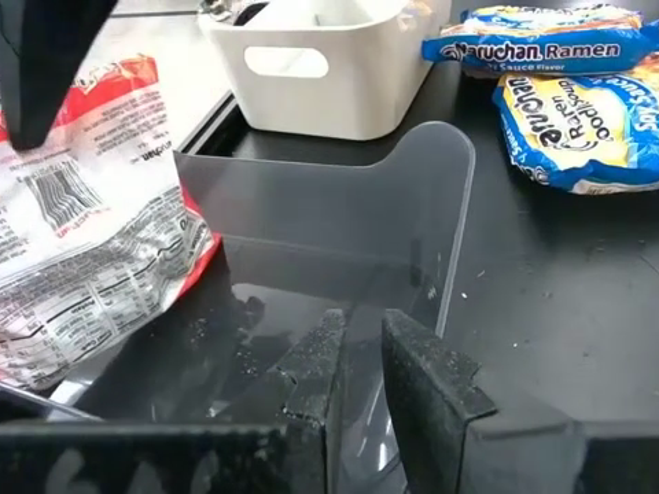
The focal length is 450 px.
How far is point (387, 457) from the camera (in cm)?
16.7
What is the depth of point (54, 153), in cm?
16.3
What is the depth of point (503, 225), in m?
0.235
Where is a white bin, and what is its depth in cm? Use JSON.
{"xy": [327, 67], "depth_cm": 26.9}
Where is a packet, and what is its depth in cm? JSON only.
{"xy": [581, 40], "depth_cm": 25.5}
